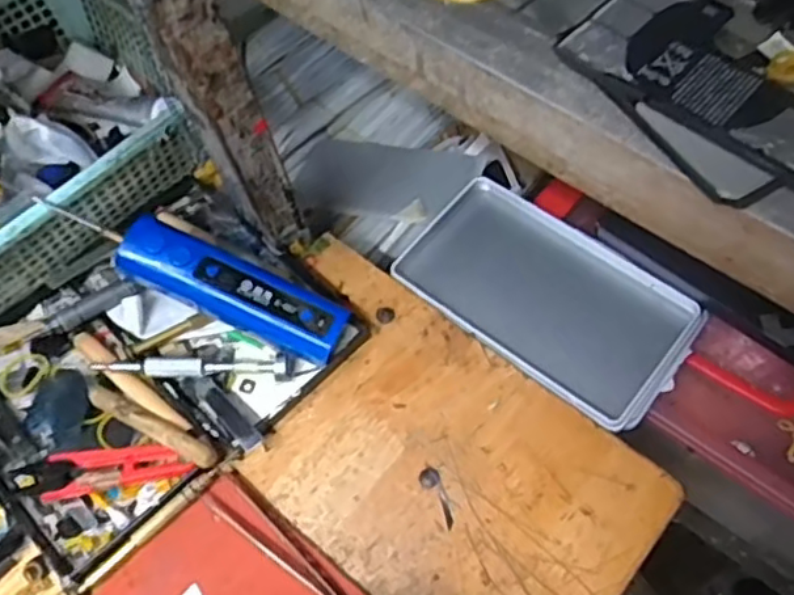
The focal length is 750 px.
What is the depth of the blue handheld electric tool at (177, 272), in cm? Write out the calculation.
Opposite edges: (40, 199), (340, 342)
Physical size across the view ≈ 18.9 cm
Size in the image = √((340 − 40)² + (342 − 199)²) = 332 px
Depth = focal length × physical size ÷ size in the image = 750 × 18.9 ÷ 332 = 42.7 cm
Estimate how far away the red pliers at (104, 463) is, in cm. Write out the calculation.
Opposite edges: (15, 484), (178, 455)
Physical size across the view ≈ 9.0 cm
Size in the image = √((178 − 15)² + (484 − 455)²) = 166 px
Depth = focal length × physical size ÷ size in the image = 750 × 9.0 ÷ 166 = 40.7 cm
